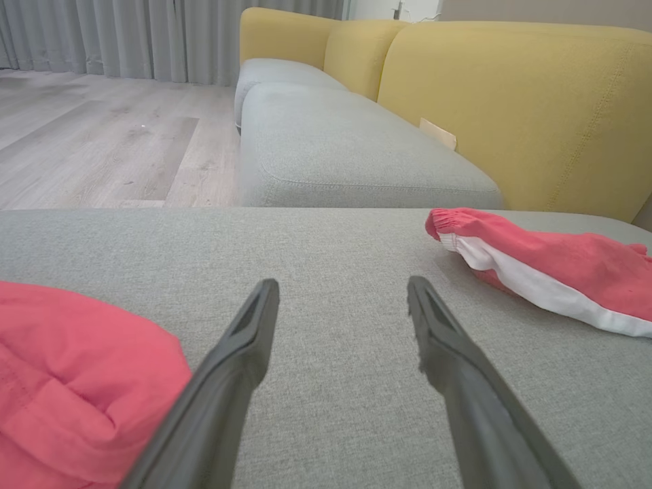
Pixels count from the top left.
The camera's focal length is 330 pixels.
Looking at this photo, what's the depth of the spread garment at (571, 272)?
25.4 centimetres.
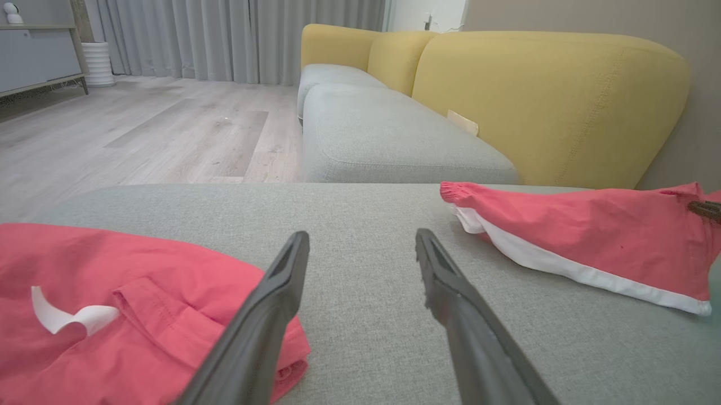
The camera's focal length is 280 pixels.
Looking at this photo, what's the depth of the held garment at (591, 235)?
27.3 centimetres.
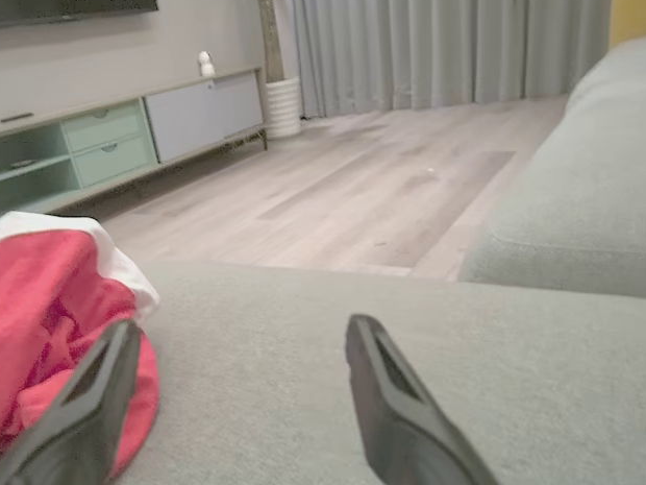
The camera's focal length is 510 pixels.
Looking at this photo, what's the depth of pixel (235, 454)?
26.2 centimetres.
